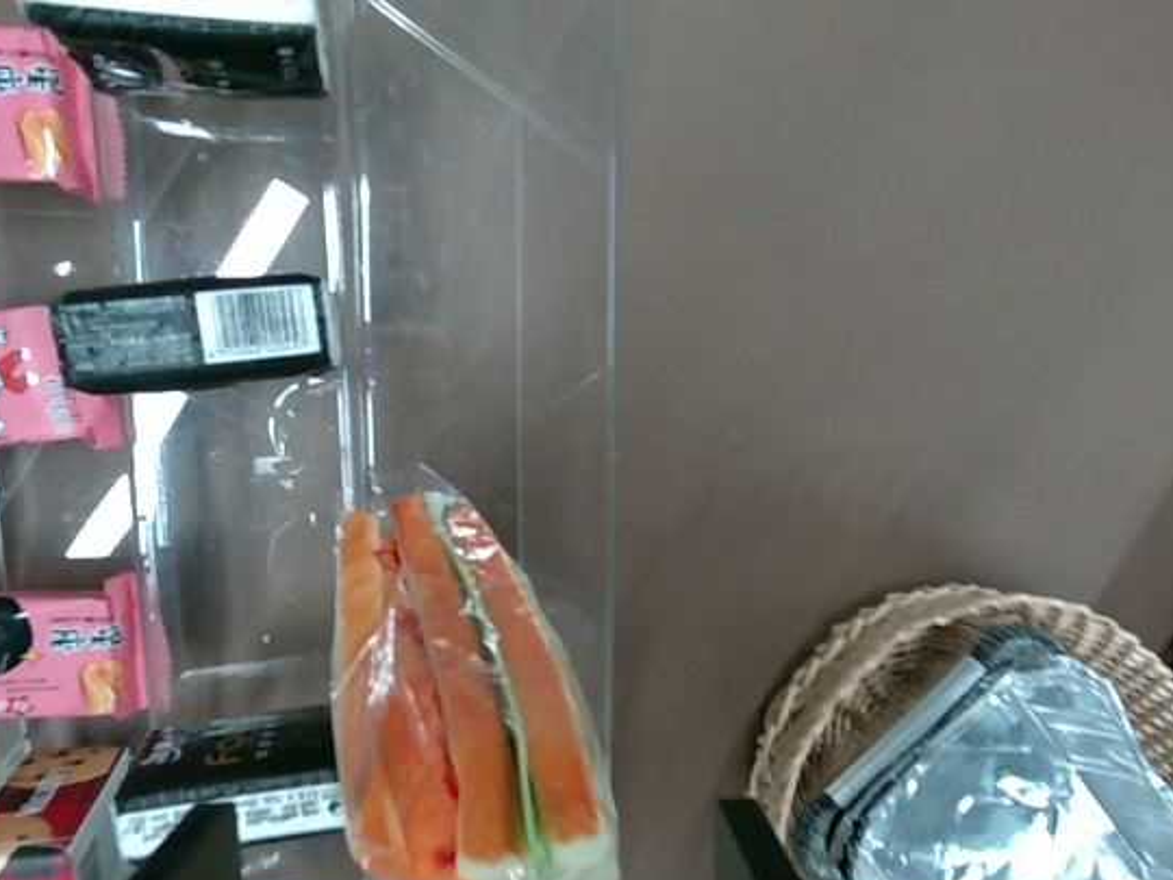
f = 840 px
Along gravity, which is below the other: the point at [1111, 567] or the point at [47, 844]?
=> The point at [1111, 567]
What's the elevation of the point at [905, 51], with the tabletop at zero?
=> 0 mm
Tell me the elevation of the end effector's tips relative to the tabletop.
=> 253 mm
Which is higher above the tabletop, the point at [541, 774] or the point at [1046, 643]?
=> The point at [541, 774]
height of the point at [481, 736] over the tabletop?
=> 237 mm
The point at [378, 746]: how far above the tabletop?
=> 230 mm
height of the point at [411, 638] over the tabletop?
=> 209 mm
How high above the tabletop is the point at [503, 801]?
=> 248 mm
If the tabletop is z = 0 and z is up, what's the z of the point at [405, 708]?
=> 226 mm
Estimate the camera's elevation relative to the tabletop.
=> 394 mm
